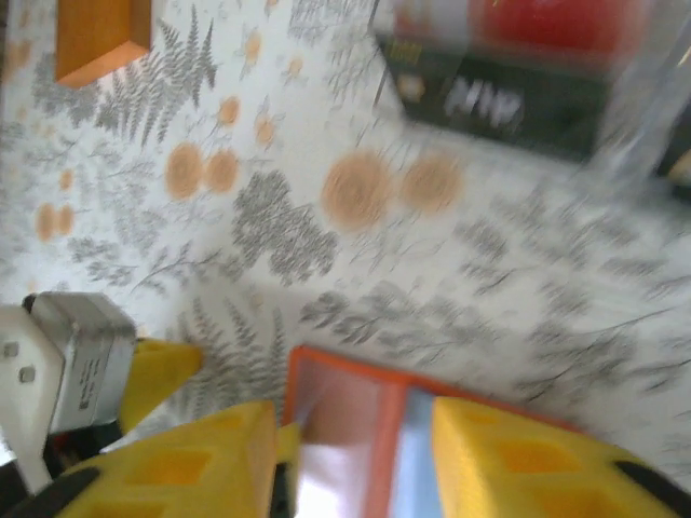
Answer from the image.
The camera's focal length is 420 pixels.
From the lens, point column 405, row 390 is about 19.5 centimetres away.
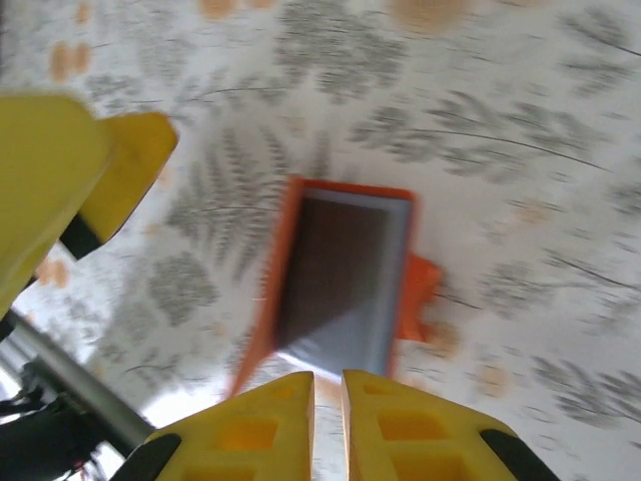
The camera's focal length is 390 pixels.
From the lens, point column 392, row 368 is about 19.4 centimetres away.
